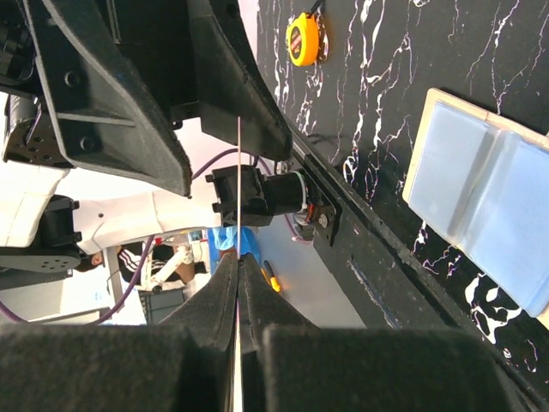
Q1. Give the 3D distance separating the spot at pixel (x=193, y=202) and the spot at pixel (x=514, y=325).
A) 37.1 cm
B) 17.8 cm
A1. A

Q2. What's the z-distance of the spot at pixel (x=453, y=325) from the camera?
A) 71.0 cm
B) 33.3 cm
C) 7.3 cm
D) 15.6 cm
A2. B

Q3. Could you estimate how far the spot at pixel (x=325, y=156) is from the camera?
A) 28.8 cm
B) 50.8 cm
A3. B

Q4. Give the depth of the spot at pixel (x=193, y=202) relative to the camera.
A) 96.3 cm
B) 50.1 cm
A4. B

